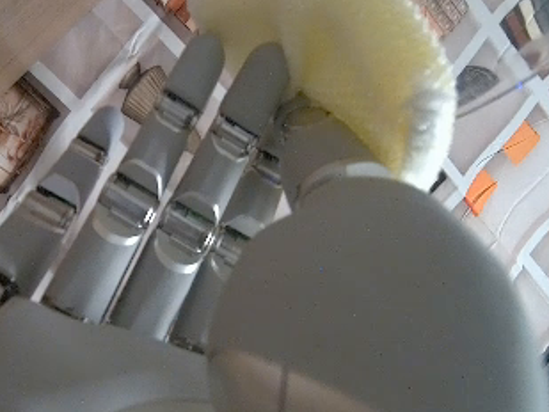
Input: How far away from the viewer does the spot at (461, 173) sit?
Output: Roughly 0.700 m
Input: Give me the depth of the spot at (164, 39).
Output: Roughly 0.526 m
Input: Along the viewing direction, how far away is the spot at (443, 25)?
Output: Roughly 0.669 m
Input: Which lies at a shorter distance from the camera: the spot at (102, 77) or the spot at (503, 155)?
Output: The spot at (102, 77)
Input: Which lies at the greater depth: the spot at (542, 157) or the spot at (116, 91)?
Output: The spot at (542, 157)
Input: What's the length of the vector from the spot at (503, 155) to the spot at (116, 91)?
Output: Roughly 0.599 m
Input: In the actual world, the spot at (461, 173) is how far from the spot at (164, 39)?
Output: Roughly 0.487 m
